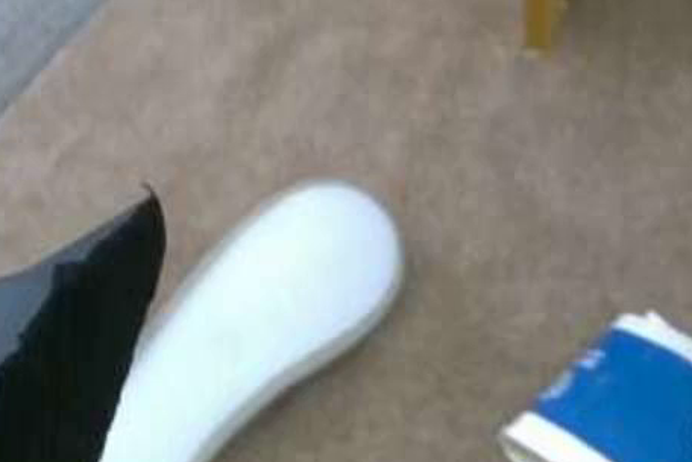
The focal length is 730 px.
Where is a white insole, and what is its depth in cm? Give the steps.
Pixel: (301, 278)
Edges: (176, 295), (270, 401)
Size in the image = √((270 − 176)² + (401 − 295)²) = 142 px
Physical size ≈ 9.0 cm
Depth = focal length × physical size ÷ size in the image = 730 × 9.0 ÷ 142 = 46.3 cm
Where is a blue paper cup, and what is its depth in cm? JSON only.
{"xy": [619, 438], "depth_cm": 41.8}
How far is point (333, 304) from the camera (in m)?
0.506
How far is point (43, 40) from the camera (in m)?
0.886
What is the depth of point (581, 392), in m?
0.445
